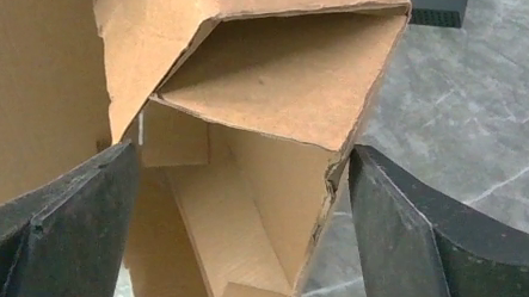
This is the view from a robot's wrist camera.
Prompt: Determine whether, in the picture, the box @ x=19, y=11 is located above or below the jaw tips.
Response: above

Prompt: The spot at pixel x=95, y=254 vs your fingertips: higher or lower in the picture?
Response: lower

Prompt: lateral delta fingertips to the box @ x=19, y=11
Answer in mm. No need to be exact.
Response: 125 to the left

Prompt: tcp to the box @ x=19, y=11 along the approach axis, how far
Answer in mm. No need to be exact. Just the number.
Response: 129

